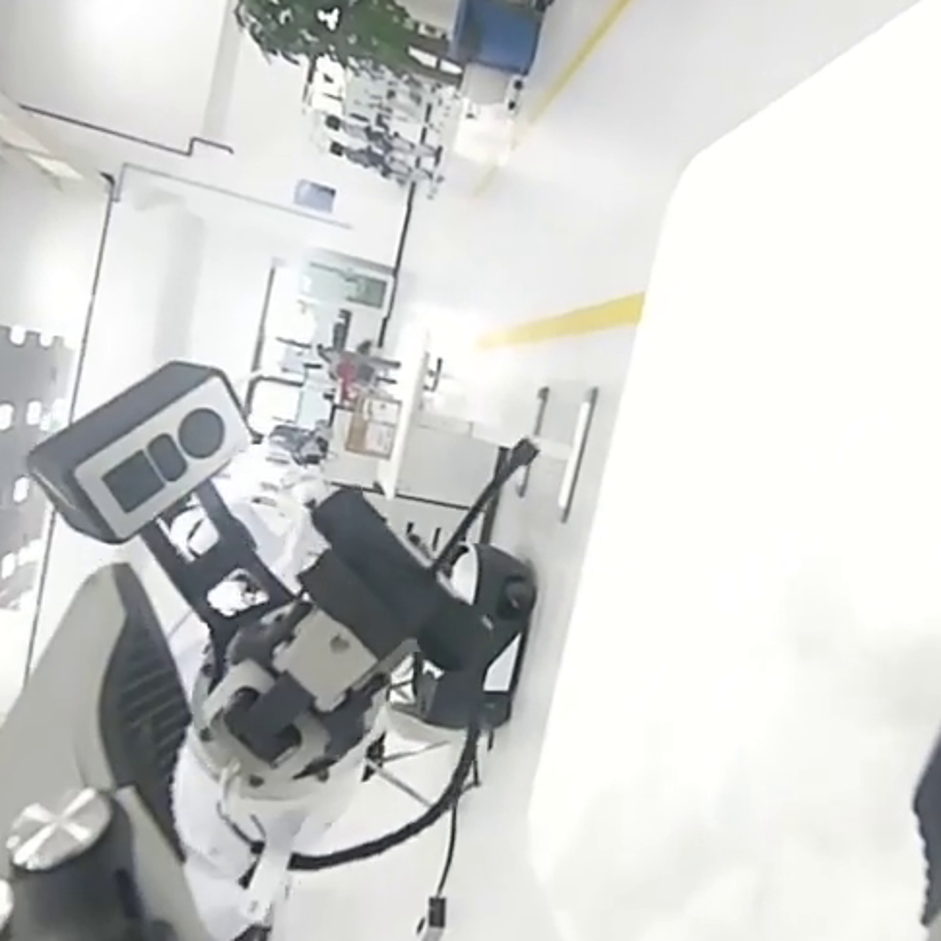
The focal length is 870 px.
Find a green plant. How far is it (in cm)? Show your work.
Pixel: (301, 16)
Edge pixels: (232, 7), (431, 29)
Size in the image = √((431 − 232)² + (29 − 7)²) = 200 px
Physical size ≈ 116.3 cm
Depth = focal length × physical size ÷ size in the image = 870 × 116.3 ÷ 200 = 505.9 cm
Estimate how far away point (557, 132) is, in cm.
417.5
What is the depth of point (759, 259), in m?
0.532
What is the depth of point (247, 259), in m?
6.723
